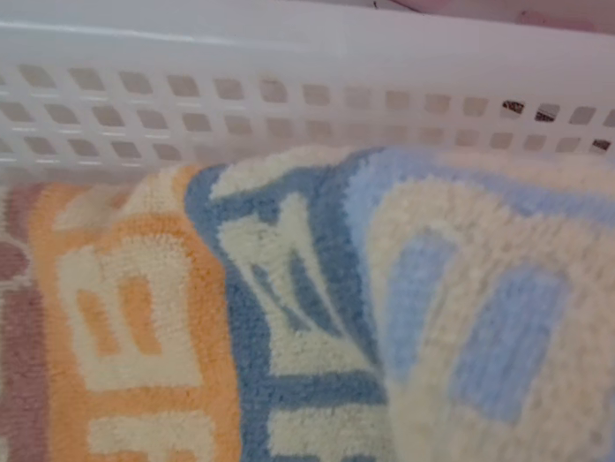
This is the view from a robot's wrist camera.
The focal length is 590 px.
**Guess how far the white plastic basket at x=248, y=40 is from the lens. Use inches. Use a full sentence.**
Judging by eye, the white plastic basket at x=248, y=40 is 5.9 in from the camera.

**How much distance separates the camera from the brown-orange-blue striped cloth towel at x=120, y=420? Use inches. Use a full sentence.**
In this image, the depth of the brown-orange-blue striped cloth towel at x=120, y=420 is roughly 7.1 in.

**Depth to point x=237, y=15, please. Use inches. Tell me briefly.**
Along the camera's viewing axis, point x=237, y=15 is 5.9 in out.

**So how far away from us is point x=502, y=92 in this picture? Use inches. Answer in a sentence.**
The distance between the camera and point x=502, y=92 comes out to 5.9 in.

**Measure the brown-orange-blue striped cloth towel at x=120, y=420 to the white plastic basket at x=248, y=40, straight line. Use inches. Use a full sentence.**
The distance separating the brown-orange-blue striped cloth towel at x=120, y=420 and the white plastic basket at x=248, y=40 is roughly 3.9 in.

